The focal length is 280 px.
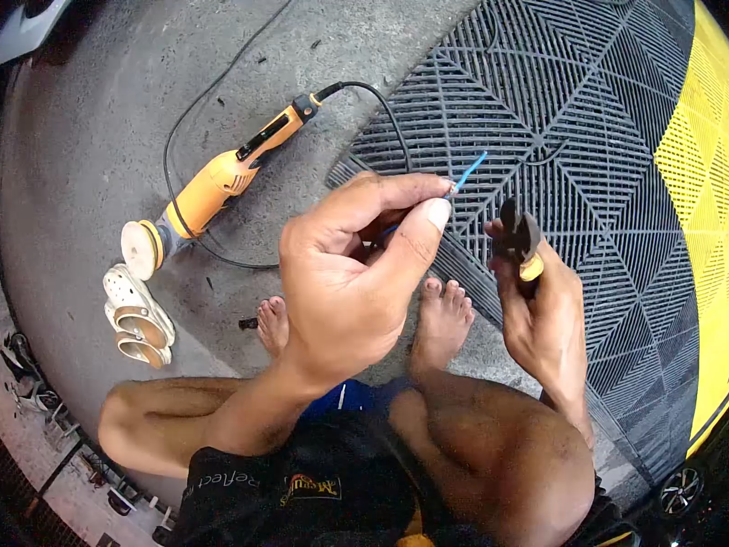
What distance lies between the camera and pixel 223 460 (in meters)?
0.195

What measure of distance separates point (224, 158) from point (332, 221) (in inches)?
13.37

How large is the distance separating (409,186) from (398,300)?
49 mm

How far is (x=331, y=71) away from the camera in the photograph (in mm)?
338

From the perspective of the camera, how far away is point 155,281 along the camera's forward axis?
552 millimetres

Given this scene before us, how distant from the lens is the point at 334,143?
0.382 m

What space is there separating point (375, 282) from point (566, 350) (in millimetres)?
154

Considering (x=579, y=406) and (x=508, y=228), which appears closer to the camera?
(x=579, y=406)

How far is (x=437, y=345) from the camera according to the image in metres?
0.422

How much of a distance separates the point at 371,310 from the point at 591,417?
2.664 feet

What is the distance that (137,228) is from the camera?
13.01 inches

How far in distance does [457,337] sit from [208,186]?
0.457m

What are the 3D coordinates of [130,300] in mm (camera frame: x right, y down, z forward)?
(-560, 69, 497)

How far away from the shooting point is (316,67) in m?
0.337

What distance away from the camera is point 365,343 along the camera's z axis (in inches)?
4.90

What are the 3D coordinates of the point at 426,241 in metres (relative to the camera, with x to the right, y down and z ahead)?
(0.027, -0.014, 0.119)

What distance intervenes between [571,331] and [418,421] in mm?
192

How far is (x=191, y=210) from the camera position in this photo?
372mm

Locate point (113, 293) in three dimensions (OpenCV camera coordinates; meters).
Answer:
(-0.629, 0.054, 0.491)
